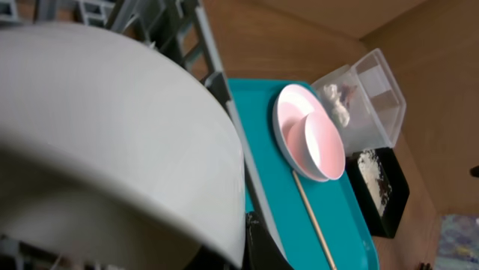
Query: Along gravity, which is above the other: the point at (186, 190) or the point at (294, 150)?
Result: point at (186, 190)
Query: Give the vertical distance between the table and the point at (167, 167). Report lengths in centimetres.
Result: 19.0
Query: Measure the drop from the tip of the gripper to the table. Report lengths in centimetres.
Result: 17.0
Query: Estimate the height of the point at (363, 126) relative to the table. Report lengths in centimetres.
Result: 7.3
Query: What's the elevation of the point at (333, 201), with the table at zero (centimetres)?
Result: 0.0
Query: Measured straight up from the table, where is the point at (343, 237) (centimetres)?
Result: 0.0
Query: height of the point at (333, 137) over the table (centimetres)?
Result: 4.8
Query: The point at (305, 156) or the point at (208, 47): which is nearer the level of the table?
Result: point at (305, 156)
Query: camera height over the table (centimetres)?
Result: 24.7
